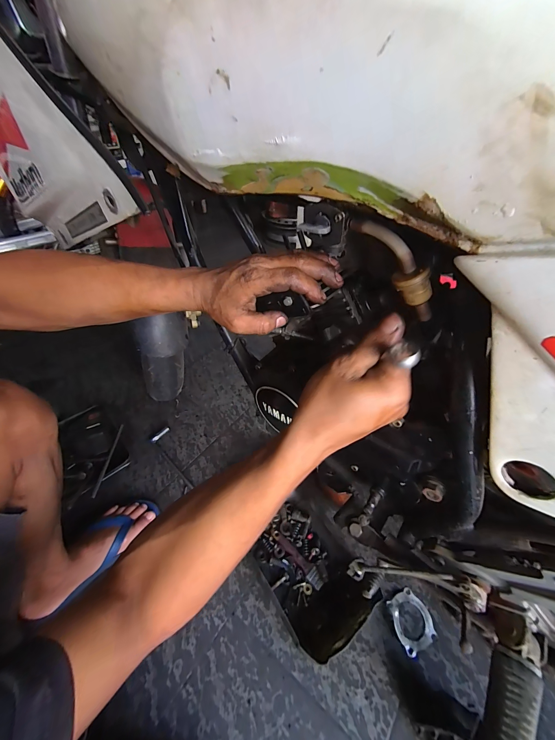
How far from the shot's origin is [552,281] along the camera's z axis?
0.141m

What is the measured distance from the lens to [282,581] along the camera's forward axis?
56.7 cm

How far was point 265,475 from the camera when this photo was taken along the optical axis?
24.1 centimetres

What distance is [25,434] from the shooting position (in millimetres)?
351

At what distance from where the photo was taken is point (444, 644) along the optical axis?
0.516m

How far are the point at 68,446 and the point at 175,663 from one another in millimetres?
515

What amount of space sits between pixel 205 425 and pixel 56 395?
1.613ft

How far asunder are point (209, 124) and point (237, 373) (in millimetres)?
813

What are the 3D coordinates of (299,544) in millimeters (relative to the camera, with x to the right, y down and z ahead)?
(48, 374, 613)

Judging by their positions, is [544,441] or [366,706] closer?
[544,441]

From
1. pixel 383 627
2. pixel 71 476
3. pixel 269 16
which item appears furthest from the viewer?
pixel 71 476

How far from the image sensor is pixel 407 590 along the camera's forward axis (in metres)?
0.571

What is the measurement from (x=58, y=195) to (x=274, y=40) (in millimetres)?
257

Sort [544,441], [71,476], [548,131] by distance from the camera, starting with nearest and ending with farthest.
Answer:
1. [548,131]
2. [544,441]
3. [71,476]

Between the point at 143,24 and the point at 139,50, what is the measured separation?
1.4 centimetres

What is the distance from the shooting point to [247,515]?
0.243 metres

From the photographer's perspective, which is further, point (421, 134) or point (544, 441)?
point (544, 441)

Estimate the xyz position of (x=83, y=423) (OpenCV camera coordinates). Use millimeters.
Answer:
(-492, 136, 722)

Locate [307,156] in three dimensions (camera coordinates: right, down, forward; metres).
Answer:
(0.019, -0.136, 0.181)

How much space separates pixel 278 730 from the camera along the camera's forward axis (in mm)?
441

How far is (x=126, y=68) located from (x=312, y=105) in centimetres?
15.4

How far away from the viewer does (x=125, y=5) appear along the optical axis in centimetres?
17.7

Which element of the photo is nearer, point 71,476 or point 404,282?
point 404,282
